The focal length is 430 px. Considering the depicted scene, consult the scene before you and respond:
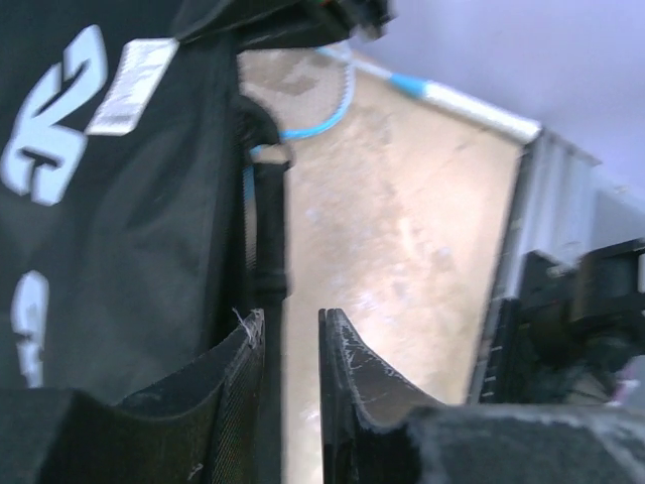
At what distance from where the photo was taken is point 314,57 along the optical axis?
1.719ft

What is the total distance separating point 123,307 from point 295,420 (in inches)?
8.04

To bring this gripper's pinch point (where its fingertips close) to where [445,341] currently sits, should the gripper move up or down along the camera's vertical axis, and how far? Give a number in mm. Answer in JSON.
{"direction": "down", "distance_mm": 71}

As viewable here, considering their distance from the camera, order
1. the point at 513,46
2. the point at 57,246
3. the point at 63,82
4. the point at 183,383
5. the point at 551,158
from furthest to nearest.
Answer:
1. the point at 551,158
2. the point at 513,46
3. the point at 63,82
4. the point at 57,246
5. the point at 183,383

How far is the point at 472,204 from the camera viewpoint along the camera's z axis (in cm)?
50.5

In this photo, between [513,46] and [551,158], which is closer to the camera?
[513,46]

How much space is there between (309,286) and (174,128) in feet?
0.743

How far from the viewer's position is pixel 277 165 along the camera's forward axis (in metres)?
0.224

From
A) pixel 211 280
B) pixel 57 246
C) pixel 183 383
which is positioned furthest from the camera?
pixel 57 246

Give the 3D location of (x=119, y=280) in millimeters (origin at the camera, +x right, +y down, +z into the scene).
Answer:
(-95, 18, 201)

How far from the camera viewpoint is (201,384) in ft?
0.270

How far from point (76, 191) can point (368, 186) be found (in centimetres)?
30.5

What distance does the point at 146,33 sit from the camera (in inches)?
8.90

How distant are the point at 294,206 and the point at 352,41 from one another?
0.276 meters

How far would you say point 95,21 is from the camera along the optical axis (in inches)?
9.74

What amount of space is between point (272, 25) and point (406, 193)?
0.992 feet

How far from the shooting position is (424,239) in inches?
18.29

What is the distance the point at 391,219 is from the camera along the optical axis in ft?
1.517

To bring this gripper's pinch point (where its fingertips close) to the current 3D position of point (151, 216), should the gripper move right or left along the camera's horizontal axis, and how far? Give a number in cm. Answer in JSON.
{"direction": "left", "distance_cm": 7.2}

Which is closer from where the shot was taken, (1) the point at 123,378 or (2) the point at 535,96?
(1) the point at 123,378

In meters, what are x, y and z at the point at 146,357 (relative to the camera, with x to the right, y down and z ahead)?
(-0.077, 0.051, 0.189)

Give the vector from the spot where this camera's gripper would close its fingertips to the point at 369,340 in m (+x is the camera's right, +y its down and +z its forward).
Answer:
(0.050, 0.064, 0.250)

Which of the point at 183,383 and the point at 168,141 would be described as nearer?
the point at 183,383

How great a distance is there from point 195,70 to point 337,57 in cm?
36.3

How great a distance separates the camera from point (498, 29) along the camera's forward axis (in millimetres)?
505

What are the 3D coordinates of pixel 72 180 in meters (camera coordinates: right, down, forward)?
(-0.133, -0.032, 0.229)

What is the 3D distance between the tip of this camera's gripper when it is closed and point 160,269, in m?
0.081
